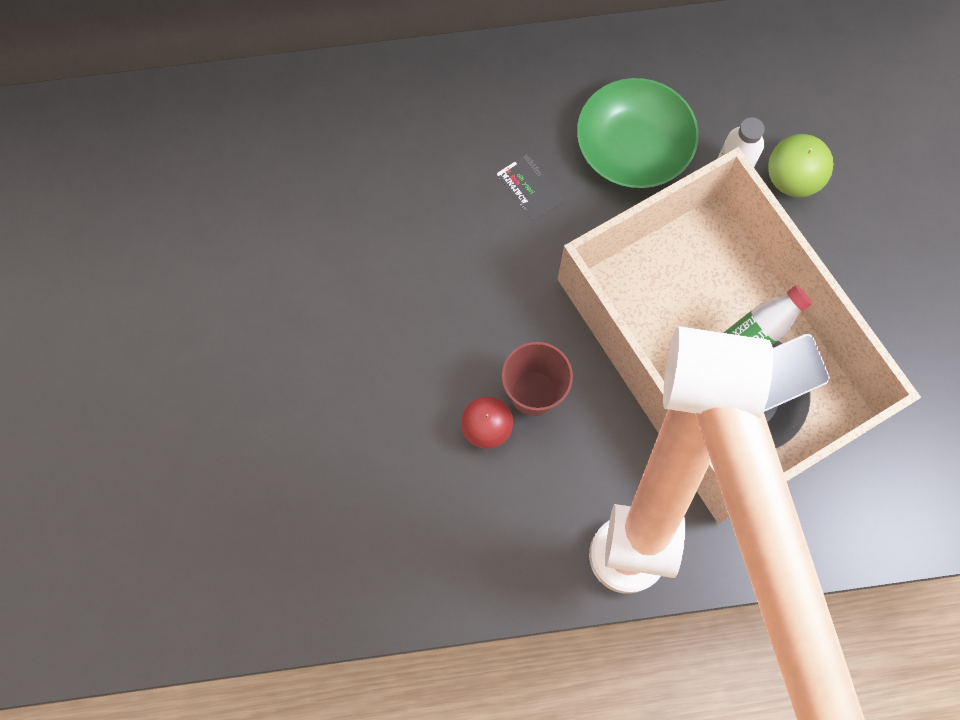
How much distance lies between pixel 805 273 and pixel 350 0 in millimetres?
731

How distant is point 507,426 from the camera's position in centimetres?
138.1

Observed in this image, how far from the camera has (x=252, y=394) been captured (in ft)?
4.73

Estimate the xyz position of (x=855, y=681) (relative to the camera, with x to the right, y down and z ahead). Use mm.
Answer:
(723, 619, 2146)

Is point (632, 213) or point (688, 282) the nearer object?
point (632, 213)

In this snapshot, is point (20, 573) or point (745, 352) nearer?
point (745, 352)

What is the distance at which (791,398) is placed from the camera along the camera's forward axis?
140.7 cm

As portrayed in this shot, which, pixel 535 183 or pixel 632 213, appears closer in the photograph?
pixel 632 213

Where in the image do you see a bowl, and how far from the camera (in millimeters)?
[637,133], 1541 millimeters

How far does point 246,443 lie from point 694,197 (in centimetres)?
66.4

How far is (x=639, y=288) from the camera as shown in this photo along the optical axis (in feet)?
4.86

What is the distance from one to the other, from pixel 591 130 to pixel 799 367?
0.43m

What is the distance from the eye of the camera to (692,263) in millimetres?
1490

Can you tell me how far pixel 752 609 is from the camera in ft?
7.16

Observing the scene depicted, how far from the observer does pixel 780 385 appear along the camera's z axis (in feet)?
4.61

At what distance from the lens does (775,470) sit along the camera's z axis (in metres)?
0.92

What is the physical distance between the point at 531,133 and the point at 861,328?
0.52 meters

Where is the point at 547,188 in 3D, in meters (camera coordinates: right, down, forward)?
(0.092, -0.234, 1.522)
